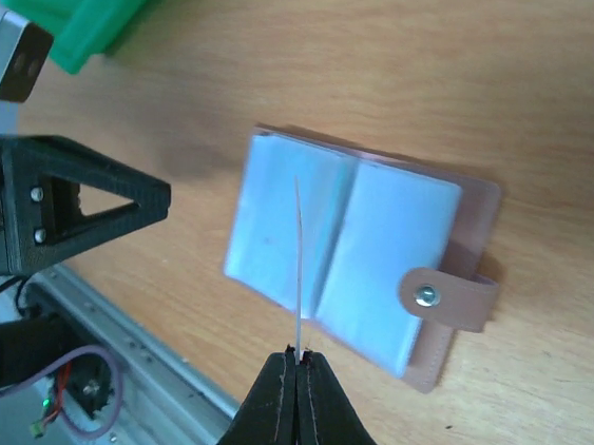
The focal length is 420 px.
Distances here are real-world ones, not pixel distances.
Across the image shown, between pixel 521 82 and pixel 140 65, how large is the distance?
1.007 feet

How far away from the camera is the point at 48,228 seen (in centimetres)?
20.5

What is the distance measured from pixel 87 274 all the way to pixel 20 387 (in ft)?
0.395

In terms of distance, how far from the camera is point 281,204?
24.4 cm

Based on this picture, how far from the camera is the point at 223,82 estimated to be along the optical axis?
295mm

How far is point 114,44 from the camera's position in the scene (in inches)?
15.37

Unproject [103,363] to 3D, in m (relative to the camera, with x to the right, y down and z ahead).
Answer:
(-0.178, 0.130, 0.377)

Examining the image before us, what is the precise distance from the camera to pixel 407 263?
19.1cm

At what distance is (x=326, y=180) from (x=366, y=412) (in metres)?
0.127

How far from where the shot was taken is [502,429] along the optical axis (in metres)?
0.180

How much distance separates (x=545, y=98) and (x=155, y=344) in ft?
1.090

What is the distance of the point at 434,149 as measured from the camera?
20.1 centimetres

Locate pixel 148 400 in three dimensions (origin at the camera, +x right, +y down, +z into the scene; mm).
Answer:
(-127, 152, 351)

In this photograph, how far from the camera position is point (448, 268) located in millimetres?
195

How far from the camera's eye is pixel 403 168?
210 mm

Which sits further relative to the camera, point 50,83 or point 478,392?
point 50,83

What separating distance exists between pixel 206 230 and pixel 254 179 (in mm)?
70

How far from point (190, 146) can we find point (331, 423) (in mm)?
285

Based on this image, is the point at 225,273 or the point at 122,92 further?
the point at 122,92

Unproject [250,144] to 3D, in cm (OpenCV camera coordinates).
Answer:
(-3.1, -5.2, 27.7)

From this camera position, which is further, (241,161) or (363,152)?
(241,161)

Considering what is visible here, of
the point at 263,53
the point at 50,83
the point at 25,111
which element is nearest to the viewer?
the point at 263,53

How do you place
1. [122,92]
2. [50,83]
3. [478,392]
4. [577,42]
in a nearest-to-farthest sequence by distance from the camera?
1. [577,42]
2. [478,392]
3. [122,92]
4. [50,83]
